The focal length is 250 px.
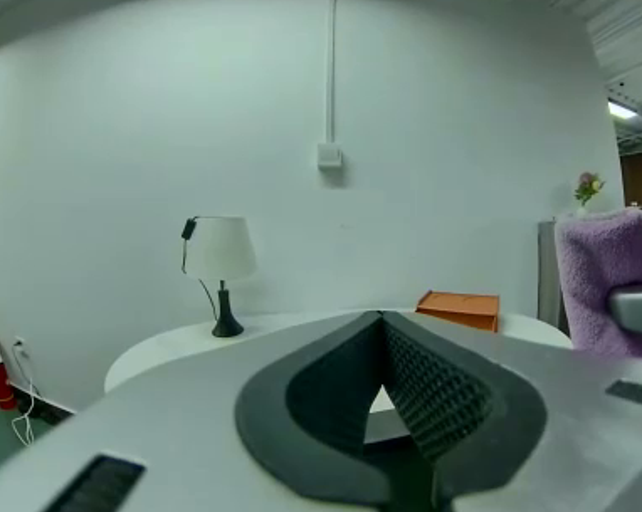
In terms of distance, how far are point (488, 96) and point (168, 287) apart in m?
1.56

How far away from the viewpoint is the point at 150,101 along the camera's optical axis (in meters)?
0.83

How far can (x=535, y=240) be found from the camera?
37.11 inches

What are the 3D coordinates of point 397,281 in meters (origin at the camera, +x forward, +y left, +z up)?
(0.962, -0.288, -0.104)

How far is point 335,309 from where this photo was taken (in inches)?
38.50

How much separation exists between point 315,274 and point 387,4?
4.021ft

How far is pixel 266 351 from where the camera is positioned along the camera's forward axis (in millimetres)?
93

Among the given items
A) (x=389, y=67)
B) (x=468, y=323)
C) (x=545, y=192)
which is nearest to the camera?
(x=468, y=323)

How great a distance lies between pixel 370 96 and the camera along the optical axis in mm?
834

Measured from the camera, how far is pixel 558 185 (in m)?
0.90

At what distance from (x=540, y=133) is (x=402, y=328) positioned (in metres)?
1.41

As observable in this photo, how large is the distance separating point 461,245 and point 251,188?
0.85 metres

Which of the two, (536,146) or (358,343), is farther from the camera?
(536,146)

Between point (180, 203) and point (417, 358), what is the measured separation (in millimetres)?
1006

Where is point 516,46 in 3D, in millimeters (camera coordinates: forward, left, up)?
(769, -997, 1067)

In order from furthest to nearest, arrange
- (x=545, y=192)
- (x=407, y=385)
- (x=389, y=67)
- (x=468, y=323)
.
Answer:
(x=545, y=192), (x=389, y=67), (x=468, y=323), (x=407, y=385)

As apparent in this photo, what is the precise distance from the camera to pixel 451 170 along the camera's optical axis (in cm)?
88.5

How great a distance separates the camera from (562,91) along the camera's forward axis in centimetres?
80.4

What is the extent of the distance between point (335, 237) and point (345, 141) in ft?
1.17

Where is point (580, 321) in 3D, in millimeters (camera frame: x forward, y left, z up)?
(122, -170, -58)

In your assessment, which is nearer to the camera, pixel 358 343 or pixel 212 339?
pixel 358 343

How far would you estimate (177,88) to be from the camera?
2.705ft

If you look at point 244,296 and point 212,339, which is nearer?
point 212,339
